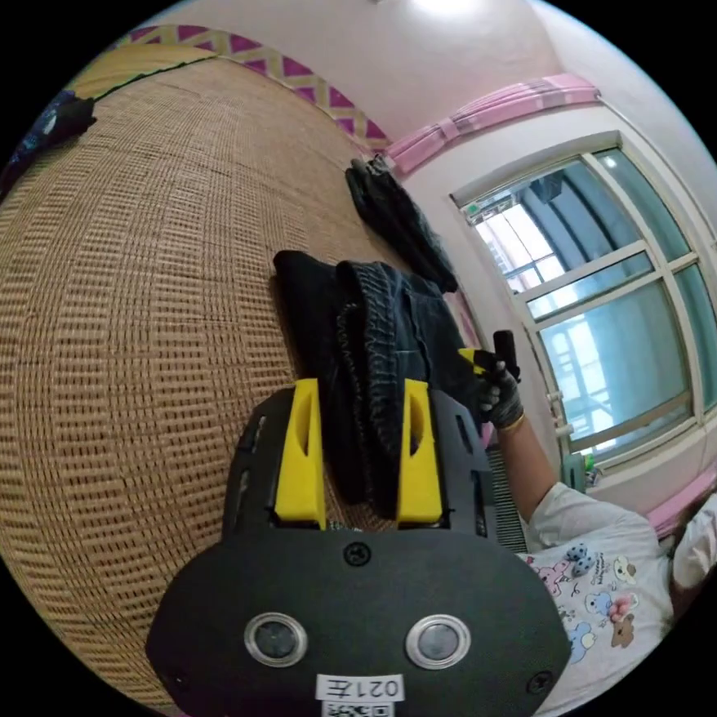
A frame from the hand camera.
Looking at this photo, what's the depth of pixel (448, 239)?

~5.5 feet.

When you look at this picture and think about how far things are from the camera, which would you say is nearer, pixel (211, 309) or pixel (452, 248)?

Pixel (211, 309).

Which one's further back, pixel (189, 258) or pixel (528, 376)?

Pixel (528, 376).

What's the depth to pixel (560, 351)?

~4.7 feet.

